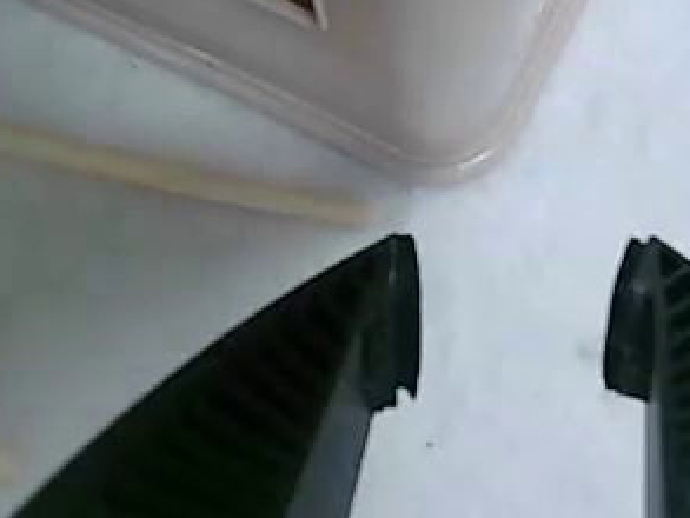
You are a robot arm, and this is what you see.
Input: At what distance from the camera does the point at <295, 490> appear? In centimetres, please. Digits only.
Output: 9.6
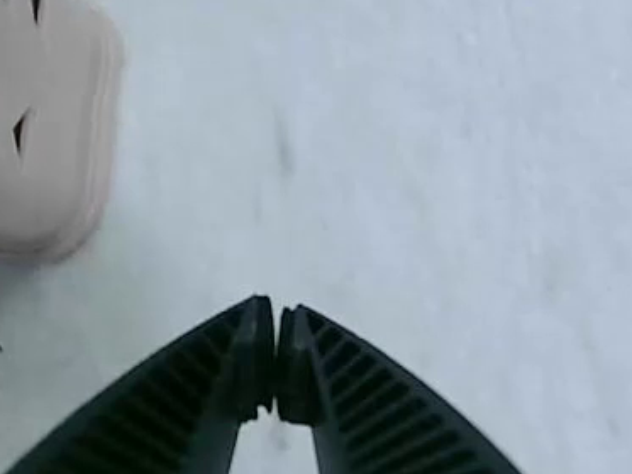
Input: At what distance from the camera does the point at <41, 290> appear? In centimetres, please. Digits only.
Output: 20.7
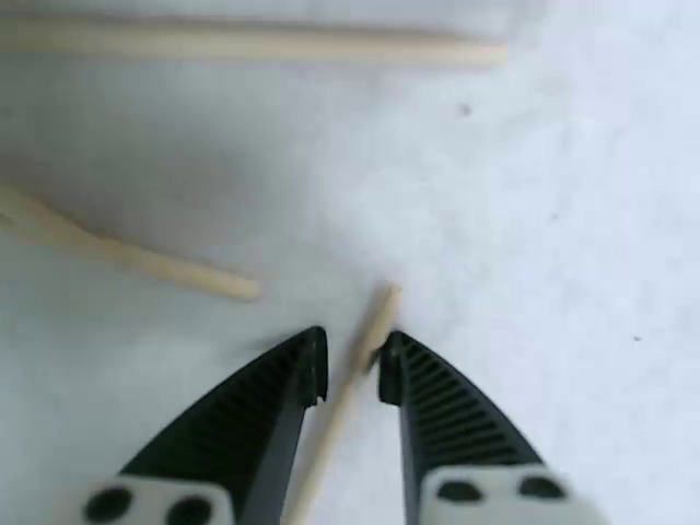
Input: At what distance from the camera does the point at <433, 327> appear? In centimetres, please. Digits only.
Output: 13.4
